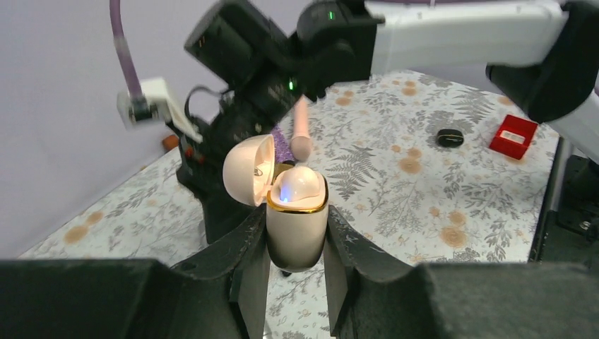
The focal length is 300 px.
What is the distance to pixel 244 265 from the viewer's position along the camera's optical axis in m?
0.08

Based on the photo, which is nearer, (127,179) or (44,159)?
(44,159)

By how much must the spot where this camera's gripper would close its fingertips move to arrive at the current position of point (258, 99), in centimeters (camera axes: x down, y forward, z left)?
(-9.0, 14.6, 3.9)

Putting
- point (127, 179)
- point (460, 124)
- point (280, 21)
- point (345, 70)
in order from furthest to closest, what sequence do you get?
point (280, 21) > point (460, 124) > point (127, 179) > point (345, 70)

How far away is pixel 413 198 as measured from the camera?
56.9 centimetres

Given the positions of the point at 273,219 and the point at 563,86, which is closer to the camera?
the point at 273,219

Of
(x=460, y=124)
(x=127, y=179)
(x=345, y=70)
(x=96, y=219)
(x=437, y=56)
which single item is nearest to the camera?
(x=345, y=70)

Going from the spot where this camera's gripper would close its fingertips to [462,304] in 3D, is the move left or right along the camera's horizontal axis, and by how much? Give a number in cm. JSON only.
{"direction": "right", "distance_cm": 1.9}

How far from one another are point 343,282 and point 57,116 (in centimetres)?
60.8

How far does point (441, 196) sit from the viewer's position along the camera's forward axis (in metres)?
0.57

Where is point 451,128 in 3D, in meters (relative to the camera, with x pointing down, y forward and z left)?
(-0.101, 0.698, -0.348)

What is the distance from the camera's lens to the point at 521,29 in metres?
0.28

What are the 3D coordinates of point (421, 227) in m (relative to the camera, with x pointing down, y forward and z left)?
(0.094, 0.525, -0.209)

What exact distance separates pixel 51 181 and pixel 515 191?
0.85 meters

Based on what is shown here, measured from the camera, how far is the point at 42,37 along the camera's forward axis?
44.5 centimetres

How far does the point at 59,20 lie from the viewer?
453mm

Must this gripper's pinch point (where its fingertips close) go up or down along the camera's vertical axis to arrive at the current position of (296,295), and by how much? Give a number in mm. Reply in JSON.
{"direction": "down", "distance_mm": 166}

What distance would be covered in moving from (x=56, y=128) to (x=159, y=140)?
19.9 cm

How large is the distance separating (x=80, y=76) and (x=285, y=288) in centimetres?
48.6

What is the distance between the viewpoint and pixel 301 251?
10.5 centimetres

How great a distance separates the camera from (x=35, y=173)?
50.7 cm

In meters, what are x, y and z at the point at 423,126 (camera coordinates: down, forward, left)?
(-0.108, 0.709, -0.287)

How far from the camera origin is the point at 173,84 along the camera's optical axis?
0.65m

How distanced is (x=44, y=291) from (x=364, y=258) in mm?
67

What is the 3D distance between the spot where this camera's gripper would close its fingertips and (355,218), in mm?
412

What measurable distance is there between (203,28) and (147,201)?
1.464ft

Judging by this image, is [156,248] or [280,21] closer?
[156,248]
